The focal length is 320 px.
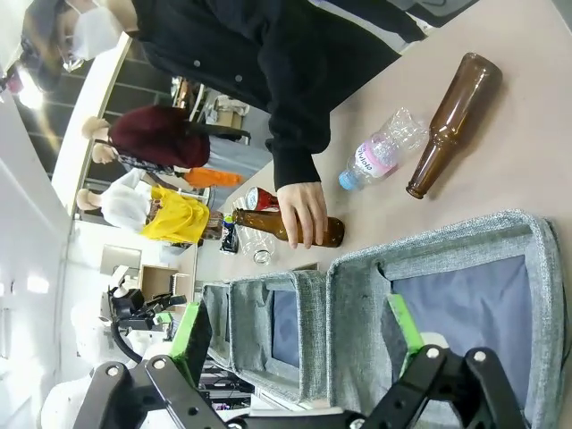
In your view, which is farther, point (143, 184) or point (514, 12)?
point (143, 184)

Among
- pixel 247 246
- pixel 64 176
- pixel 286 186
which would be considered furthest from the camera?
pixel 64 176

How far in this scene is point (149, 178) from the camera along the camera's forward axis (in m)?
2.501

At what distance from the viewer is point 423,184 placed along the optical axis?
379 mm

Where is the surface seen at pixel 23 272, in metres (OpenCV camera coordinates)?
(-2.952, 0.579, 2.776)

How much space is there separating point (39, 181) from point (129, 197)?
7.056ft

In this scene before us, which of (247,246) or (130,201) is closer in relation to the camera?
(247,246)

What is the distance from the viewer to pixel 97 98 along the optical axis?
3.710 meters

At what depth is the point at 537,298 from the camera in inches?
9.36

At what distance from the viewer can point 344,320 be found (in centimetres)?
43.1

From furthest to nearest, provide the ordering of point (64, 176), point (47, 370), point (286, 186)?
point (64, 176) → point (47, 370) → point (286, 186)

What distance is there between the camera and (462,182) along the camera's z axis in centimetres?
35.7

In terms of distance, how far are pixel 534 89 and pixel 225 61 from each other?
56.7cm

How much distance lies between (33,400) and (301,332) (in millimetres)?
4033

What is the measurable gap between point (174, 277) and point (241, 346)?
6.851 ft

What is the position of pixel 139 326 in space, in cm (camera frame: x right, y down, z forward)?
(-34.4, 24.9, 68.5)

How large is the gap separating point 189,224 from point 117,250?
3196 mm

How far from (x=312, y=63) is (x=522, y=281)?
0.430m

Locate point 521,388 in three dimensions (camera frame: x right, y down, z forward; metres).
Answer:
(0.234, 0.167, 0.233)

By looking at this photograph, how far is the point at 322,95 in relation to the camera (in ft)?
1.676

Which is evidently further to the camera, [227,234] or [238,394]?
[238,394]

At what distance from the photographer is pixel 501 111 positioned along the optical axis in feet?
1.015

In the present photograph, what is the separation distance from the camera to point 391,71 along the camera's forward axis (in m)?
0.498
